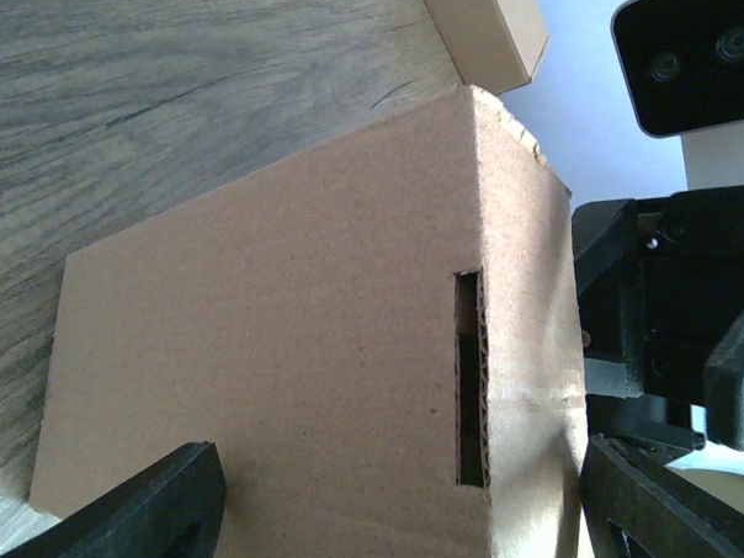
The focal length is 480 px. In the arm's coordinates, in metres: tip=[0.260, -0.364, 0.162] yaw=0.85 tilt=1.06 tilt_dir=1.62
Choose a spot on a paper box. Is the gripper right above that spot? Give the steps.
Paper box: pixel (351, 317)
Spot straight below the gripper: (402, 469)
Offset right in the image ~ -0.020 m
Offset up in the image ~ 0.028 m
Image right, in the arm's axes = (cos(yaw), sin(yaw)) = (cos(0.85), sin(0.85)) = (0.660, 0.751)
Image up, in the arm's axes = (-sin(yaw), cos(yaw)) = (-0.751, 0.660)
Move = offset right * image right + offset up * image up = -0.020 * (0.660, 0.751) + 0.028 * (-0.751, 0.660) = (-0.034, 0.003) m
New position = tip + move = (0.260, -0.364) + (-0.034, 0.003) = (0.226, -0.361) m
Length of the move = sqrt((-0.034)**2 + 0.003**2) = 0.034 m
Lined up (within 0.02 m)? 0.034 >= 0.02, so no
